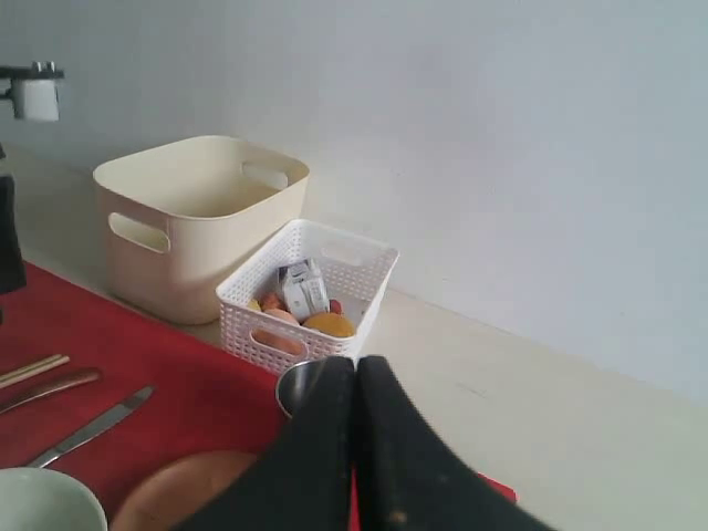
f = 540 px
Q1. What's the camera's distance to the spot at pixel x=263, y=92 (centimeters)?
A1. 73.2 centimeters.

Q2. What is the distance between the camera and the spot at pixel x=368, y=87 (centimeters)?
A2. It's 66.6 centimeters away.

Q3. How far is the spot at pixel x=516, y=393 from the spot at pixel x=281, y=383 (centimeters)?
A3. I get 30.1 centimeters.

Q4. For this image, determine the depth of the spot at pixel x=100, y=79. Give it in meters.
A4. Estimated at 0.847 meters.

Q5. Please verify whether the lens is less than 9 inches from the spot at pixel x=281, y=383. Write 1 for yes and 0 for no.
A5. 0

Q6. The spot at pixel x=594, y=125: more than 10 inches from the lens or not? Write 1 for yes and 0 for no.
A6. 1

